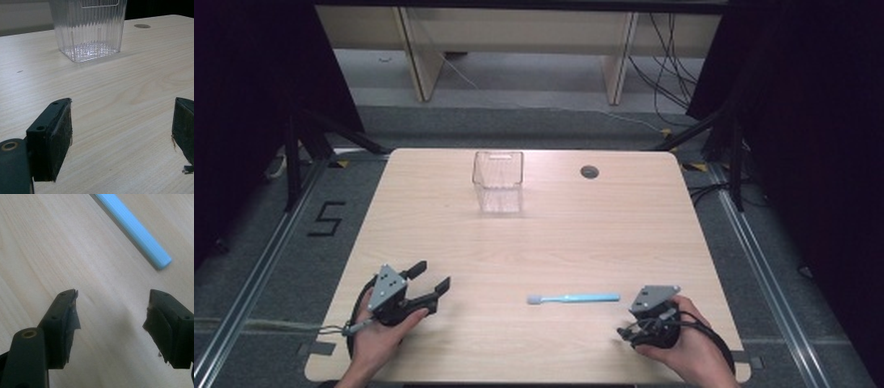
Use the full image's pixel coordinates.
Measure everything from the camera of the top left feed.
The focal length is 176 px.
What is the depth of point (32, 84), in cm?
23.3
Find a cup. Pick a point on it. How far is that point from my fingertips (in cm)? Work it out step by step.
Where the fingertips would meet: pixel (124, 108), depth ≈ 11.4 cm
Cup: pixel (87, 27), depth ≈ 26.8 cm
Forward = object depth − fingertip depth = 26.8 − 11.4 = 15.4 cm
Right of the fingertips ≈ -4.2 cm
Down from the fingertips ≈ -11.4 cm
Straight-line distance = √(forward² + right² + down²) = √(15.4² + (-4.2)² + (-11.4)²) = 19.6 cm
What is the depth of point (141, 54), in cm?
33.6
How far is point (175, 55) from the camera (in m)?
0.341
